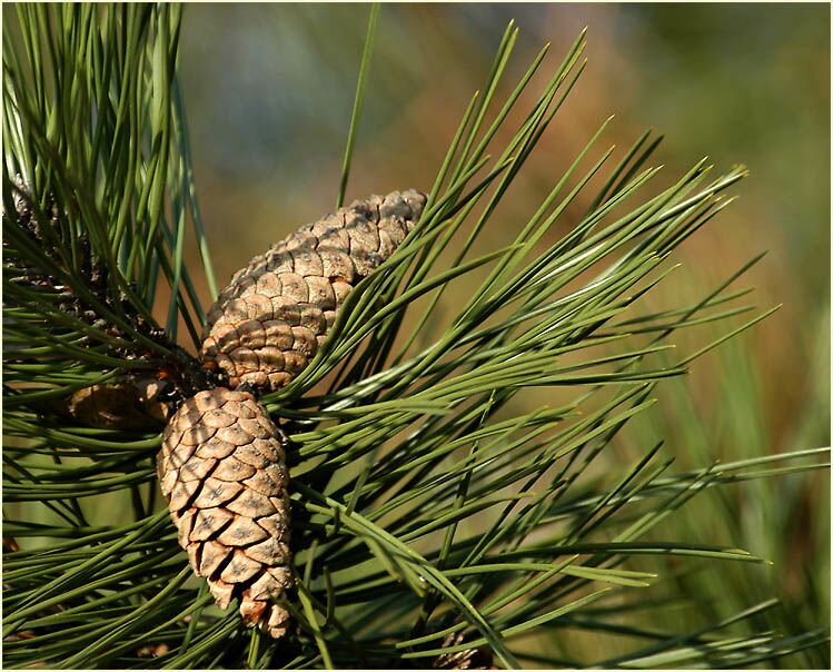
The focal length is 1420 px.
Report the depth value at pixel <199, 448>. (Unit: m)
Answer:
Estimated at 0.335 metres.
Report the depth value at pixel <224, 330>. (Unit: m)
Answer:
Estimated at 0.359 metres.
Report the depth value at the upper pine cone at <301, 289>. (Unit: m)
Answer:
Estimated at 0.361 metres.
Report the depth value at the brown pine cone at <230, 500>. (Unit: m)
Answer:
Estimated at 0.332 metres.
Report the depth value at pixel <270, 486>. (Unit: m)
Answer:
Estimated at 0.335 metres.
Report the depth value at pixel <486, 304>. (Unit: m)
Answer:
Estimated at 0.346 metres.
